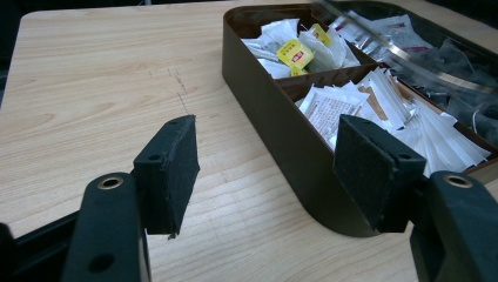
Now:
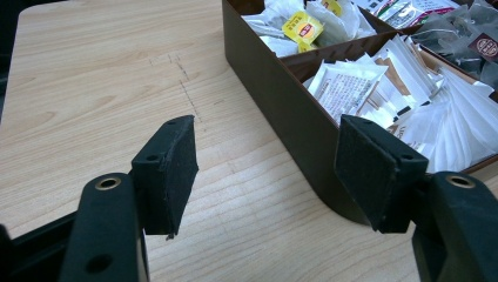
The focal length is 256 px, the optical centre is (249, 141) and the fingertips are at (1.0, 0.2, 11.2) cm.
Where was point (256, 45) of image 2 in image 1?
[253, 66]
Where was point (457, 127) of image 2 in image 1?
[426, 150]
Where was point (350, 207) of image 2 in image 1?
[336, 215]
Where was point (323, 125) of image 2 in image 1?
[312, 141]
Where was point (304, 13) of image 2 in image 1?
[297, 41]
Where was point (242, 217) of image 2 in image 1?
[233, 224]
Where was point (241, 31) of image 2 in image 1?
[239, 52]
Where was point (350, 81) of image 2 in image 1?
[336, 105]
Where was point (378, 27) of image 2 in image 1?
[362, 59]
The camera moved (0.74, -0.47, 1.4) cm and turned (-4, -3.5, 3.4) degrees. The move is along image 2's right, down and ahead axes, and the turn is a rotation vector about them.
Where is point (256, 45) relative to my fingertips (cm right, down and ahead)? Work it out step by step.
In image 1: (253, 66)
Lens distortion: small
With the camera's turn undone = (253, 66) rotated by (4, 3.5, -3.4) degrees = (264, 45)
Parallax in x = 264 − 256 = 8 px, too small to triangulate
Estimated depth ≈ 18.9 cm
Right of the camera = (x − centre x) × depth ÷ focal length = (256 − 249) × 18.9 ÷ 256 = 0.5 cm
Down from the camera = (y − centre y) × depth ÷ focal length = (45 − 141) × 18.9 ÷ 256 = -7.1 cm
Offset = (right, down, depth) − fingertips = (0.5, -7.1, 18.9) − (1.0, 0.2, 11.2) = (-0.5, -7.3, 7.7) cm
Would the fingertips close on that exact spot? no
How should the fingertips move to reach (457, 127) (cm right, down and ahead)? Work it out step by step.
In image 1: (426, 150)
Lens distortion: small
With the camera's turn undone = (426, 150) rotated by (4, 3.5, -3.4) degrees = (450, 121)
Parallax in x = 450 − 457 = -7 px, too small to triangulate
Estimated depth ≈ 14.4 cm
Right of the camera ≈ 11.9 cm
Down from the camera ≈ -0.8 cm
Offset = (right, down, depth) − fingertips = (11.9, -0.8, 14.4) − (1.0, 0.2, 11.2) = (10.9, -1.0, 3.2) cm
Would the fingertips close on that exact spot? no
